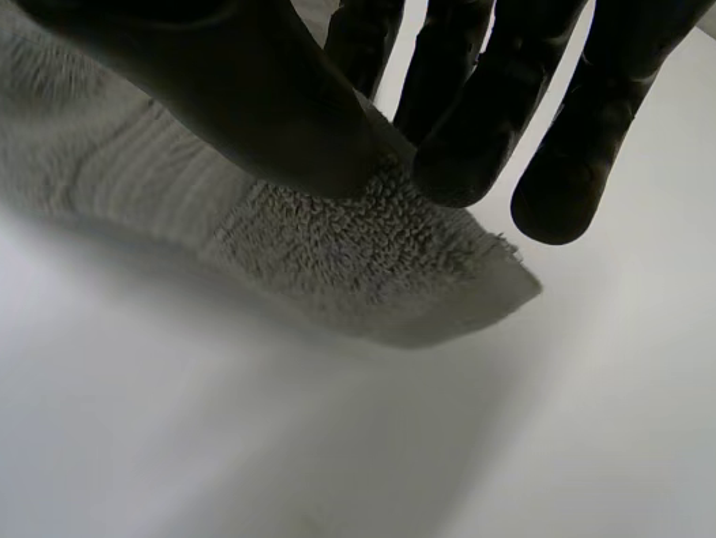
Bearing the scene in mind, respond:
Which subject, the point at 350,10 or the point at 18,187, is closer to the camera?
the point at 350,10

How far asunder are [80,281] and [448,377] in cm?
14.3

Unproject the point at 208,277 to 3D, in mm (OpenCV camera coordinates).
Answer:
(-57, 3, 210)

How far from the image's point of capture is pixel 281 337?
20.5cm

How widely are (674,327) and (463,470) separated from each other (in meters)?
0.154

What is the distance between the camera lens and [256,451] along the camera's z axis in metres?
0.183

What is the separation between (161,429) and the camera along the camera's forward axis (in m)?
0.178

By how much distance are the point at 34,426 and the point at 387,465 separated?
114 mm

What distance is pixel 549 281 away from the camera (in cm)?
26.5

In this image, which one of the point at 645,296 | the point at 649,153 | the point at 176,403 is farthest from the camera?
the point at 649,153

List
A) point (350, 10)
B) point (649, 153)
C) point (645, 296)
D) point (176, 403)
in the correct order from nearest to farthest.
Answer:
point (350, 10)
point (176, 403)
point (645, 296)
point (649, 153)

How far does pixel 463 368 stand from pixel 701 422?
12.3cm

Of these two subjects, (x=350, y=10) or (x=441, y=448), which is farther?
(x=441, y=448)

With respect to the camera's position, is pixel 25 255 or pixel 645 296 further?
pixel 645 296

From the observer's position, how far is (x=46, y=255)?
0.654ft

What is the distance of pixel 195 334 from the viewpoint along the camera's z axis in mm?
197

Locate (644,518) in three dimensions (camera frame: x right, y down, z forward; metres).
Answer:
(0.114, 0.099, 0.211)

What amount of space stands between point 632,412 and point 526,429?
5.8 centimetres

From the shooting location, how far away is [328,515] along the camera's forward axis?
179mm

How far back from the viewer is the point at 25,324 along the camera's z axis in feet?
0.603

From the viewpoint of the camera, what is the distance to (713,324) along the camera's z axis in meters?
0.285

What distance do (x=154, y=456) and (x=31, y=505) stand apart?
3.4 cm

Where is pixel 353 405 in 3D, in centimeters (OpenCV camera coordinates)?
(-0.2, 5.0, 20.0)
